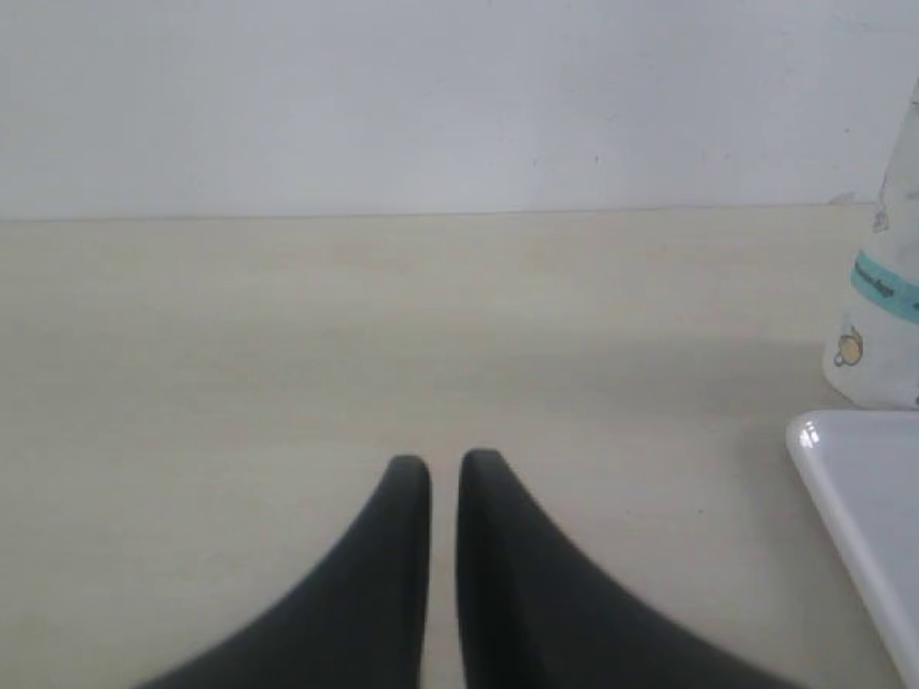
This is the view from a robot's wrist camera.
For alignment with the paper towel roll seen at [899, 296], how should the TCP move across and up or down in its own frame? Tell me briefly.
Move the gripper 23.3 cm right and 4.7 cm down.
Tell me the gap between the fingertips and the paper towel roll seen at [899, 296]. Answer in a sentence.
Distance from the claw tips to the paper towel roll seen at [899, 296] is estimated at 36.8 cm.
